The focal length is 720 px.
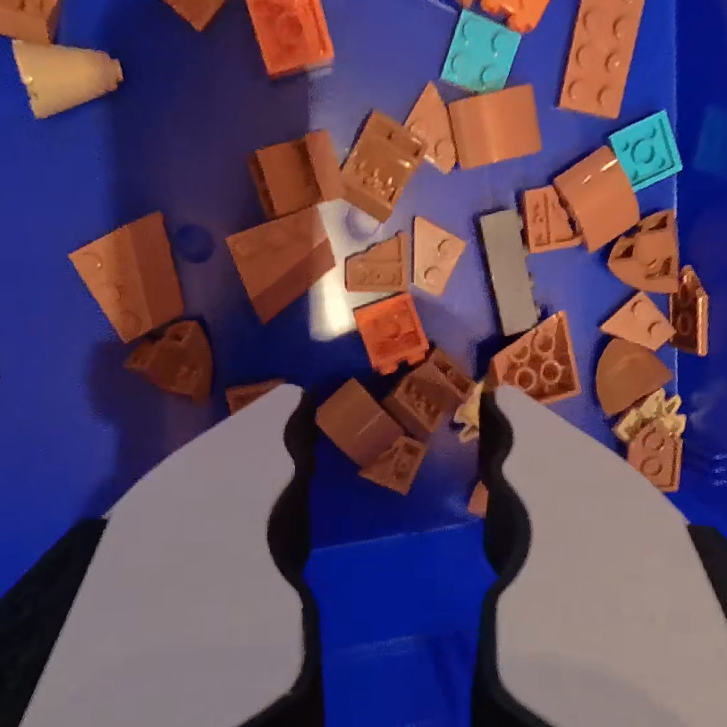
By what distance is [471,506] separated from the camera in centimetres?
20.9

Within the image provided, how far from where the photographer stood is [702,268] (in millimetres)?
193

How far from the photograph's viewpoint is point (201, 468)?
0.10 meters

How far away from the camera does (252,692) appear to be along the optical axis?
68 mm

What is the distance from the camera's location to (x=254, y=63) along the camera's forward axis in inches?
7.37

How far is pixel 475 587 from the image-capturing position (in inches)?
7.16

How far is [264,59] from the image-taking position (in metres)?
0.19

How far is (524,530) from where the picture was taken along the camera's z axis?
0.09 m

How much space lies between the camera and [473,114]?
185mm
